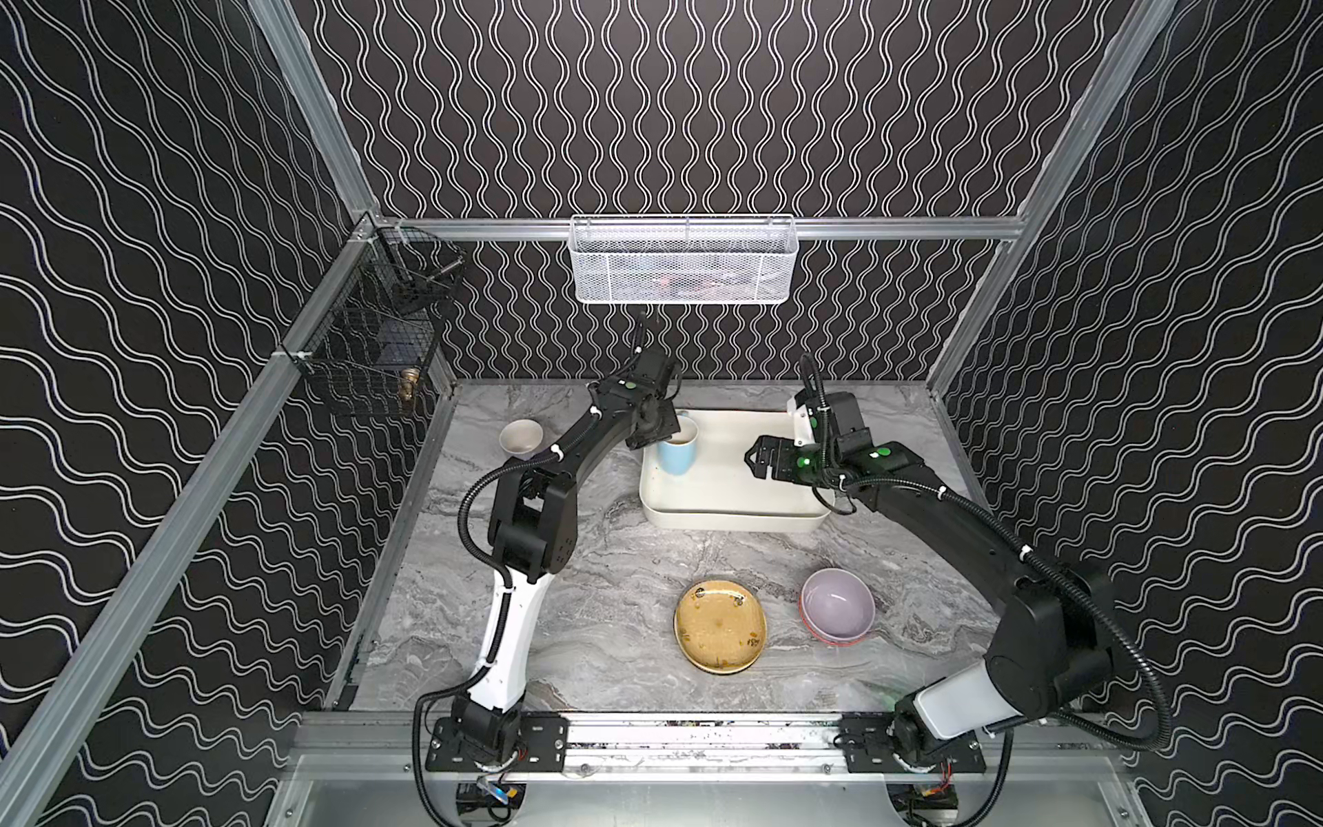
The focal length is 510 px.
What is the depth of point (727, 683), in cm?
81.4
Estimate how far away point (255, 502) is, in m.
0.687
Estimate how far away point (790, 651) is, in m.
0.846
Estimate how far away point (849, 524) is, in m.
1.002
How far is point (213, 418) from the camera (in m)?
0.619
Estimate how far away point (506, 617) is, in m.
0.623
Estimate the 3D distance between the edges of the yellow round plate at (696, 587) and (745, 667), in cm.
14.5
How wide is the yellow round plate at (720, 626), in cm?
15.2
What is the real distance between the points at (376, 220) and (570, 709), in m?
0.896
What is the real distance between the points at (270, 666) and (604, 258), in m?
0.778
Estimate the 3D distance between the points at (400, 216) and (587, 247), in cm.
34.8
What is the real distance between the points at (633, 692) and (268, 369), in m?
0.701
